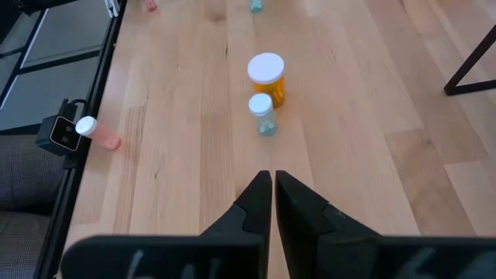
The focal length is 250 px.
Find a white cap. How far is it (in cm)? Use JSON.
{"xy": [266, 65], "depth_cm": 30.5}
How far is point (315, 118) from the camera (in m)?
0.333
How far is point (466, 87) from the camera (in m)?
0.304
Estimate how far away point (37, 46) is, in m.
2.455
